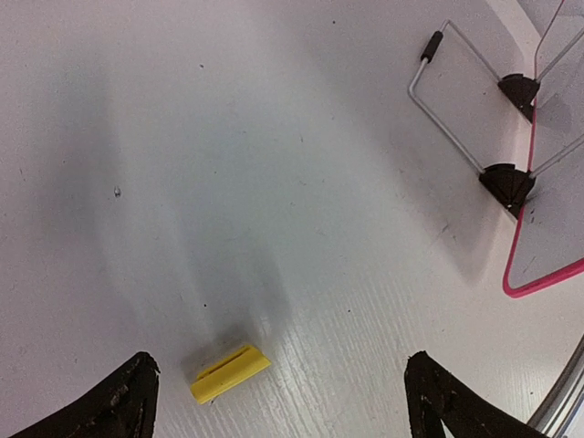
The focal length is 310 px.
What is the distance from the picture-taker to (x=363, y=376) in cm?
16.7

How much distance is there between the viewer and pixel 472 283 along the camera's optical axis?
0.680 feet

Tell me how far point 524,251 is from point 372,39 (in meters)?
0.208

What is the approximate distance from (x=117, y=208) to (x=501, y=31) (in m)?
0.536

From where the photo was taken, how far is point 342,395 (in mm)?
161

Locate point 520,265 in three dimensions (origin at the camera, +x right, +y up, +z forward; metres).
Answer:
(0.170, -0.038, 0.177)

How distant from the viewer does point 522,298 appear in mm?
227

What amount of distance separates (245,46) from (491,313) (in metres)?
0.279

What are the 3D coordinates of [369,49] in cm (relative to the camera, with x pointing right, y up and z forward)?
(6.9, 13.3, 22.2)

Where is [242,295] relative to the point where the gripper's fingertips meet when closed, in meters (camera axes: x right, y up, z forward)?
(-0.022, 0.009, 0.063)

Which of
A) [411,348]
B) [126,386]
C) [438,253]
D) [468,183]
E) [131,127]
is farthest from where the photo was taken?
[468,183]

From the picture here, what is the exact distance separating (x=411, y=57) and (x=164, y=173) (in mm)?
228

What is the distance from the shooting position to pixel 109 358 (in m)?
0.130

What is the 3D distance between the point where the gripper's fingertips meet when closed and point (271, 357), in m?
0.066

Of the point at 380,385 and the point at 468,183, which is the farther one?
the point at 468,183

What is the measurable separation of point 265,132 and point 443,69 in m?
0.201

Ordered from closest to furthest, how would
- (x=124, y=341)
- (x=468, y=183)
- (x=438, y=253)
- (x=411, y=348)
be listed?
(x=124, y=341)
(x=411, y=348)
(x=438, y=253)
(x=468, y=183)

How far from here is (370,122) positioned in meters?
0.204

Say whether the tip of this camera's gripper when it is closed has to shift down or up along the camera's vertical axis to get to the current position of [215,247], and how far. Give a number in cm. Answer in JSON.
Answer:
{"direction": "up", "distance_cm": 3.4}

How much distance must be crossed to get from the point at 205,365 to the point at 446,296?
167 mm

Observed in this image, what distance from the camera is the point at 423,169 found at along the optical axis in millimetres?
212

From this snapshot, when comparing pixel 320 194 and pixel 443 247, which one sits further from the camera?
pixel 443 247

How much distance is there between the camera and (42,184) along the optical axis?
134mm

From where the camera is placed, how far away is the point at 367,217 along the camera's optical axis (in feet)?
0.616

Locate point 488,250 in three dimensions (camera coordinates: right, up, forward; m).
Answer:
(0.171, -0.031, 0.220)

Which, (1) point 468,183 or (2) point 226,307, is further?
(1) point 468,183

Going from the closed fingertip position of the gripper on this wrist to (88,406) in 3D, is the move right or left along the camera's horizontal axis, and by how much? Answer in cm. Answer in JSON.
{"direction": "left", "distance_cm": 5.0}
